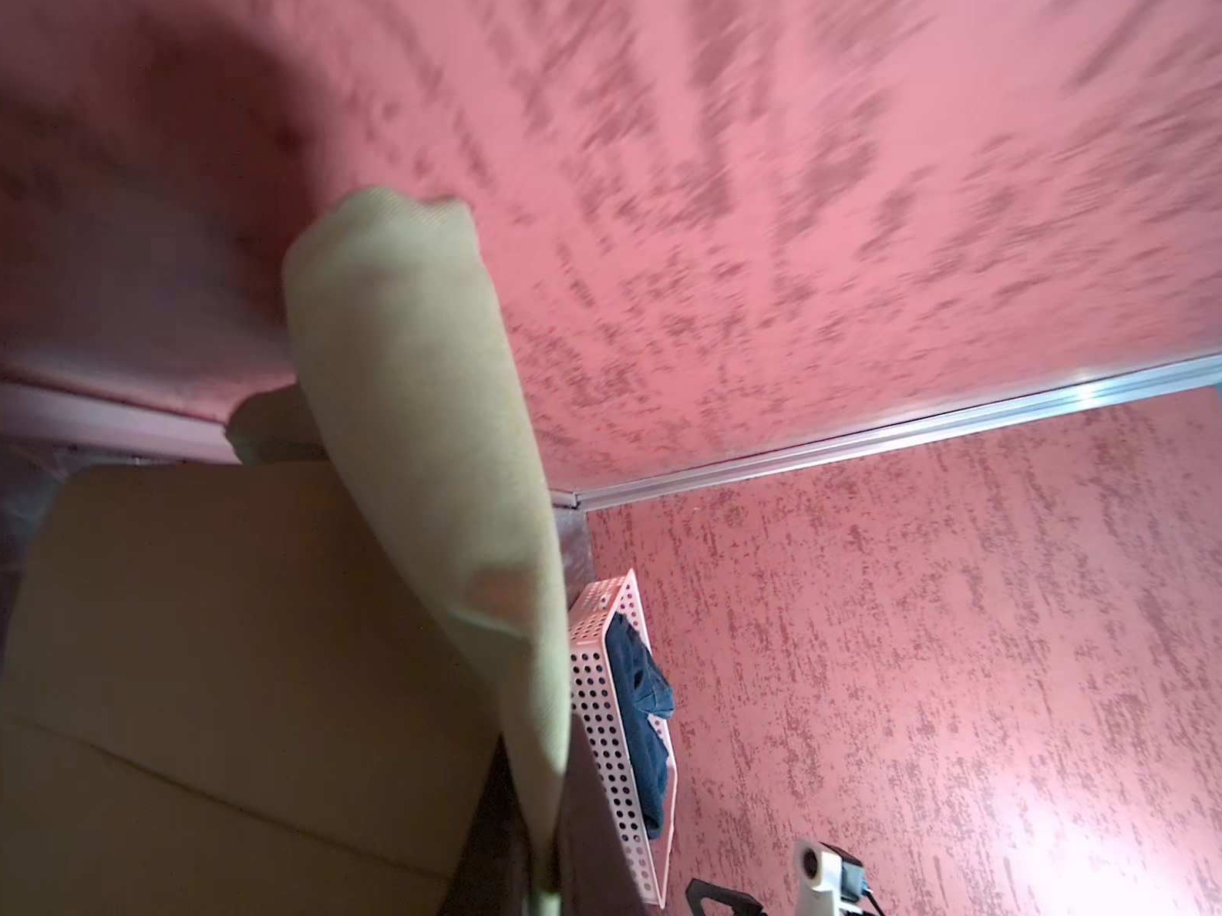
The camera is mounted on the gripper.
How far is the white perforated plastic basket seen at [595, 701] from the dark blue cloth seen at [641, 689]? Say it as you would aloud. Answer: Eleven centimetres
